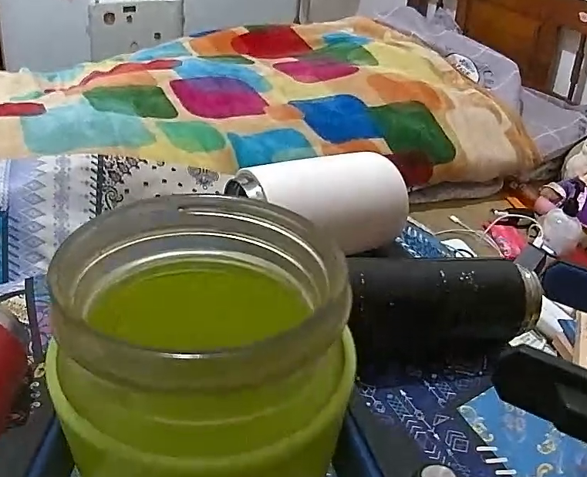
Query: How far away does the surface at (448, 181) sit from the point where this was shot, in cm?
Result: About 90.6 cm
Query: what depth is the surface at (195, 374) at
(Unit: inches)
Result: About 2.5 in
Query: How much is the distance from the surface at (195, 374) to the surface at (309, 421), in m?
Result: About 0.025 m
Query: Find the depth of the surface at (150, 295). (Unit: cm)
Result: About 8.3 cm
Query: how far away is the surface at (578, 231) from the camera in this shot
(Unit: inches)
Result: About 26.2 in
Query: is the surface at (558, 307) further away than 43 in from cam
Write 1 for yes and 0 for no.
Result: 0
